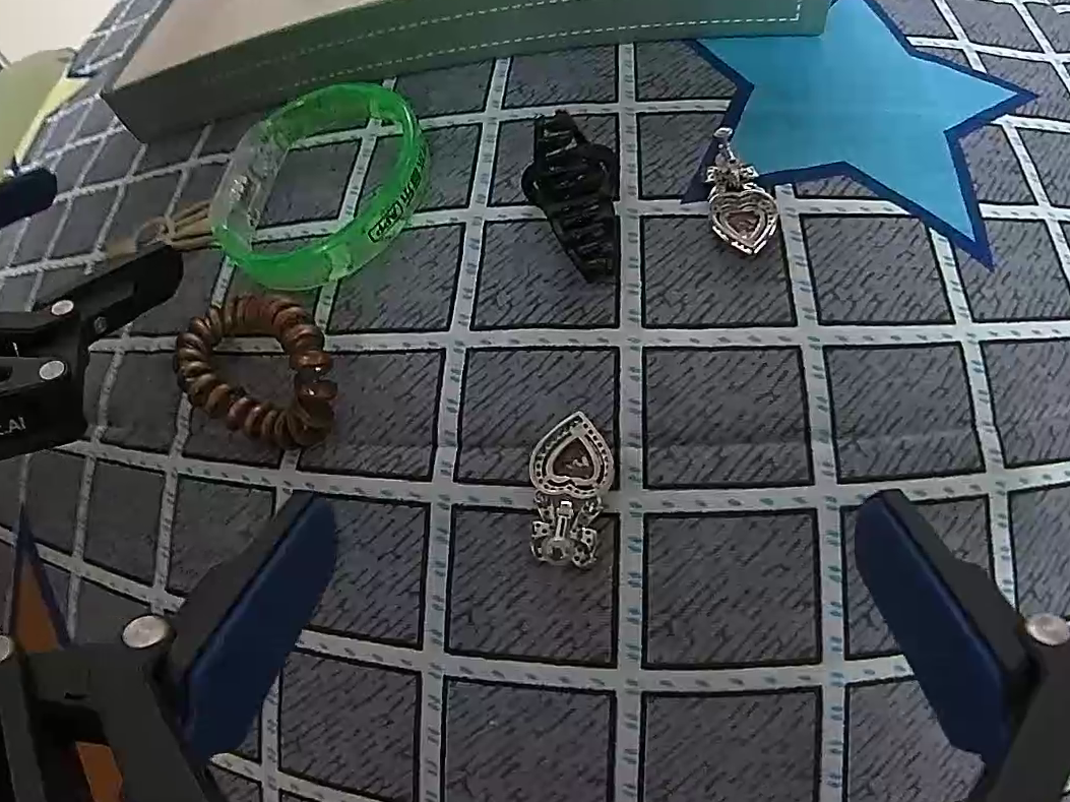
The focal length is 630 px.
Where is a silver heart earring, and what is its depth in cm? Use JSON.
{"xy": [567, 491], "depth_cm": 13.0}
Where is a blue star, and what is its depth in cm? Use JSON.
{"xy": [854, 105], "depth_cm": 17.6}
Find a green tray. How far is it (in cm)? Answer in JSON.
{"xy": [457, 33], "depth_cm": 19.0}
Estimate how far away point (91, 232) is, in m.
0.200
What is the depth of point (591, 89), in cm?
19.0
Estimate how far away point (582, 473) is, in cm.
13.3
